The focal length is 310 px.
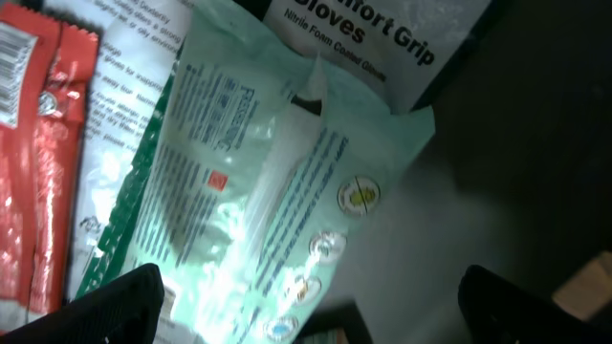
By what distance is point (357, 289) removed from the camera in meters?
0.141

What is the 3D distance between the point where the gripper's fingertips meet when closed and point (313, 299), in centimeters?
1.0

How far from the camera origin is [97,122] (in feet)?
0.381

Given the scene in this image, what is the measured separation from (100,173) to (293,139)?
3.38 inches

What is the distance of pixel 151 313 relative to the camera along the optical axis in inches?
3.73

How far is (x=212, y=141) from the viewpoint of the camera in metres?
0.094

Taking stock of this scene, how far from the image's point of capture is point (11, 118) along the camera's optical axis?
10.7 centimetres

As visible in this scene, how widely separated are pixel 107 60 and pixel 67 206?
0.061m

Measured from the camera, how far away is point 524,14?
10.0 cm

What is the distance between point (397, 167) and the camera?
0.294ft

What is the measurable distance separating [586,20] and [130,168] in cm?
16.9

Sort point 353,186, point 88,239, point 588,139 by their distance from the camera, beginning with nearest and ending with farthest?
1. point 353,186
2. point 588,139
3. point 88,239

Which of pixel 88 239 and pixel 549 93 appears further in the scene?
pixel 88 239

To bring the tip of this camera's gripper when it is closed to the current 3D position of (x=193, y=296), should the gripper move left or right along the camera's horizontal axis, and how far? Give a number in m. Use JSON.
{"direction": "left", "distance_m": 0.038}

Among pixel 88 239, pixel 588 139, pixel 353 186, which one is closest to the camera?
pixel 353 186

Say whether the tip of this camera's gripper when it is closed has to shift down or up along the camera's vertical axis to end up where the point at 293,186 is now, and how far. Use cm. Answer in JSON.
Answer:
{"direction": "up", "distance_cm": 2.9}

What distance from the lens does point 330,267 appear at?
96 mm

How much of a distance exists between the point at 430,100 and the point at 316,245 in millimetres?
65

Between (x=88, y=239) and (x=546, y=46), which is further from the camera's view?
(x=88, y=239)

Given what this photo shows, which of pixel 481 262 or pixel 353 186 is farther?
pixel 481 262

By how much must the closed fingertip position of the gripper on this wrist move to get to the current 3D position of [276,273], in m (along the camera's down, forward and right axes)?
(-0.002, 0.003, -0.009)

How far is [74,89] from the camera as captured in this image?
0.108 metres

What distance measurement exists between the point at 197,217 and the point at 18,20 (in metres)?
0.089

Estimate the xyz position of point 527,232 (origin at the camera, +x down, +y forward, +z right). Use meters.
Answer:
(0.024, 0.125, 0.089)

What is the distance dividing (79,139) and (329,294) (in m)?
0.122

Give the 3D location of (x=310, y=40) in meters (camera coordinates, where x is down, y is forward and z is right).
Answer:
(-0.043, 0.101, 0.001)

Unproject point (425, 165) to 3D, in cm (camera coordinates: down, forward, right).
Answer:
(-0.3, 11.9, 4.5)
